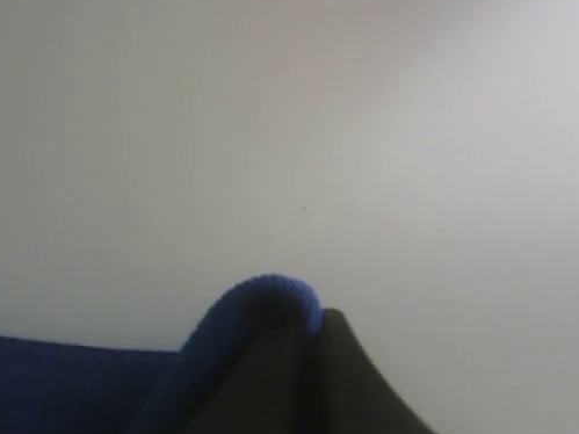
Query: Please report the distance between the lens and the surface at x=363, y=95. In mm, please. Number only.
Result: 182
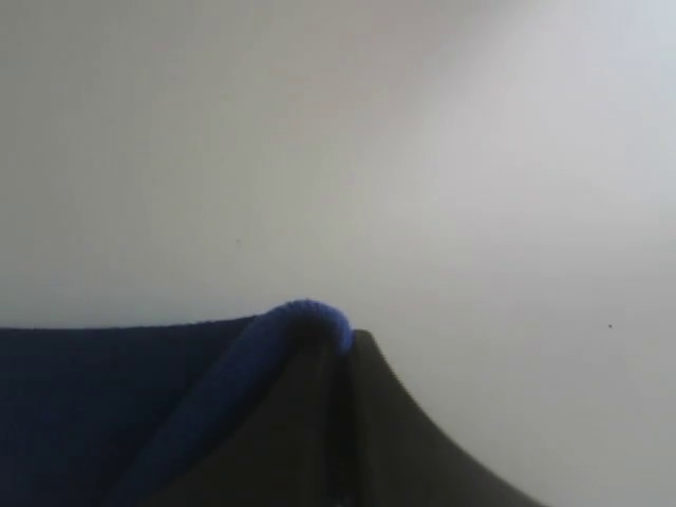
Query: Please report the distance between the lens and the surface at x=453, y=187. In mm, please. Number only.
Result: 192
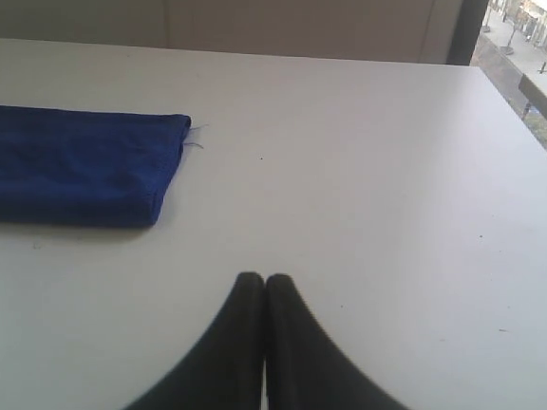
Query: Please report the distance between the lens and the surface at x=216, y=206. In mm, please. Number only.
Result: 403
